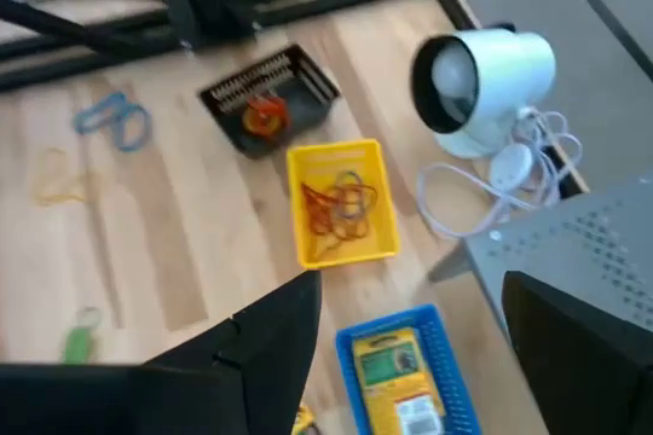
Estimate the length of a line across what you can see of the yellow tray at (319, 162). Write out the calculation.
Physical size ≈ 11.7 cm
Edges: (292, 209), (389, 196)
Apparent size = sqrt((389 - 292)^2 + (209 - 196)^2) = 98 px
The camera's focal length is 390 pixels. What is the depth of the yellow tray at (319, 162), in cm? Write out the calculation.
Depth = focal length * physical size / apparent size = 390 * 11.7 / 98 = 46.6 cm
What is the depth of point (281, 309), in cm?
7.9
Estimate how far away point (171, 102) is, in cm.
56.5
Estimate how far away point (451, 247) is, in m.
0.517
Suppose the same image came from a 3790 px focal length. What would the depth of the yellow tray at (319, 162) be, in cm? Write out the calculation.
Depth = focal length * physical size / apparent size = 3790 * 11.7 / 98 = 452.5 cm
